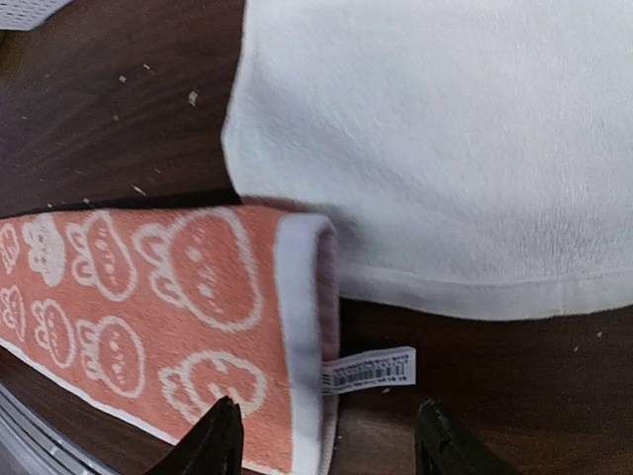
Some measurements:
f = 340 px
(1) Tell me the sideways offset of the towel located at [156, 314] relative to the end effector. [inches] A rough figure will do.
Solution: For the towel located at [156, 314]: 3 inches left.
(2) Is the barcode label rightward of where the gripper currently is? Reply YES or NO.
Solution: YES.
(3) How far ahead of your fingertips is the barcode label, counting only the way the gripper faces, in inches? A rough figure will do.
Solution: 1 inch from the fingertips.
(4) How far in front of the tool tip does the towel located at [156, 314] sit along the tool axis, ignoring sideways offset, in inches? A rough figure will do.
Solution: Roughly 2 inches ahead of the tips.
